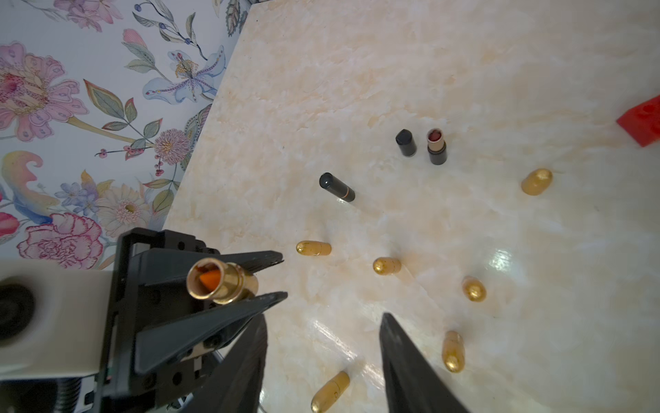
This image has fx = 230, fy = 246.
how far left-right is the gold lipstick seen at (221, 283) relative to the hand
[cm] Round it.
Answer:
5 to the left
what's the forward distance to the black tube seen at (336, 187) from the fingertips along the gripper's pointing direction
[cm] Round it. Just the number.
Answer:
20
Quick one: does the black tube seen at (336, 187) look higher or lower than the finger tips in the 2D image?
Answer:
higher
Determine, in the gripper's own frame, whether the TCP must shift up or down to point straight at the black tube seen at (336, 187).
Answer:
down
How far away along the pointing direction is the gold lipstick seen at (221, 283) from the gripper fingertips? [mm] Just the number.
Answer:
21
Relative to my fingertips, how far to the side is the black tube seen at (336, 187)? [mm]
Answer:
15 to the right
